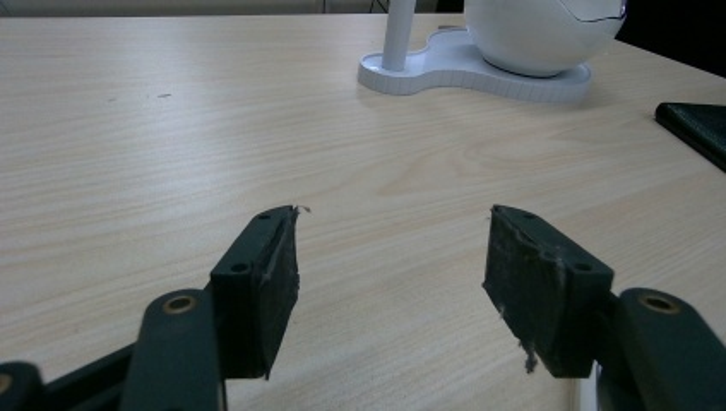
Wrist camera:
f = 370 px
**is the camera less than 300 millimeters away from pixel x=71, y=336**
Yes

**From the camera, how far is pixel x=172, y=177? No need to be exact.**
Approx. 197 millimeters

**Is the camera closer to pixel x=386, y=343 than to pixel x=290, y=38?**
Yes

